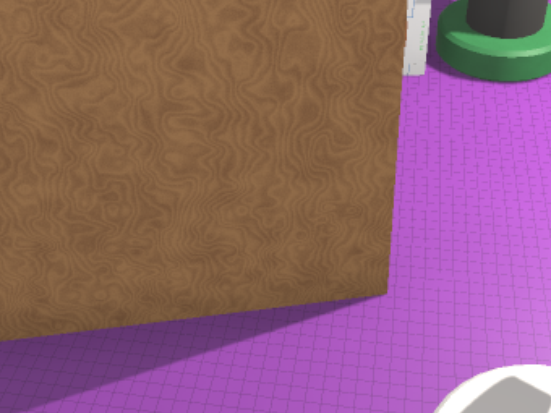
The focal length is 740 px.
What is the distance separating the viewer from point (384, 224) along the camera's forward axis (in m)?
0.492

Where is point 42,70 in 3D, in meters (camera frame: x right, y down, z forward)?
(-0.123, -0.072, 0.385)

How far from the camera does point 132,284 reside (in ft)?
1.647

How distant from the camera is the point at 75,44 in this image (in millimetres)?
378

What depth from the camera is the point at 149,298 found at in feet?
1.686

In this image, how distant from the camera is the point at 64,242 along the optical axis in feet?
1.539

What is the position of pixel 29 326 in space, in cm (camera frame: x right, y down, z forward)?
(-17.2, 8.4, 51.9)

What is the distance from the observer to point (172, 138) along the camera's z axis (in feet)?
1.393

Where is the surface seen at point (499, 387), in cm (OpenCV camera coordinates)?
(13.8, 11.2, 46.2)

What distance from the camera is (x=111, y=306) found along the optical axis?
51.5 cm

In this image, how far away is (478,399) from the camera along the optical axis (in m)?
0.457

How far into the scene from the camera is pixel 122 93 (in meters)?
0.400
